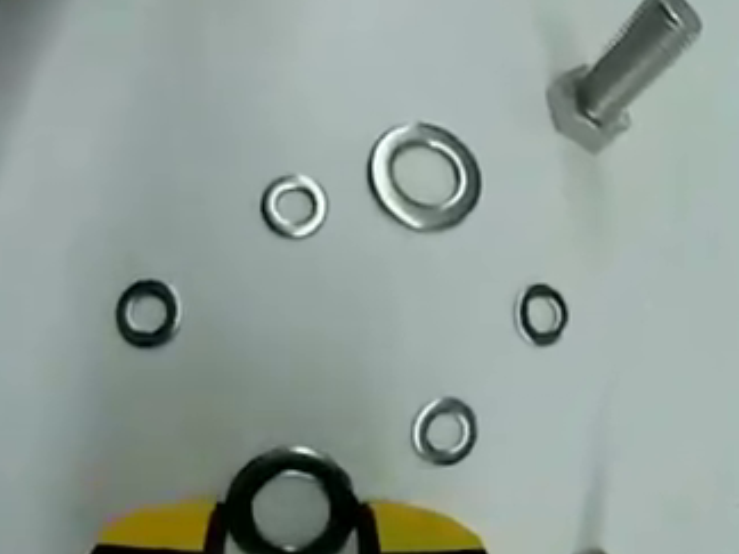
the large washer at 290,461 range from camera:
12.0 centimetres
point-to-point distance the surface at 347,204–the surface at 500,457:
8.7 centimetres
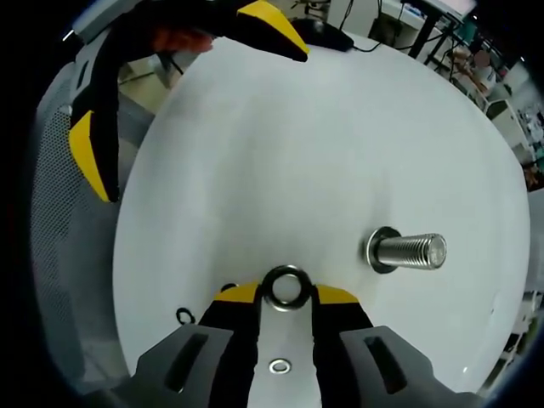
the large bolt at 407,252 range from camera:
7.8 centimetres
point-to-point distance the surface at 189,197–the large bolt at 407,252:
15.9 centimetres
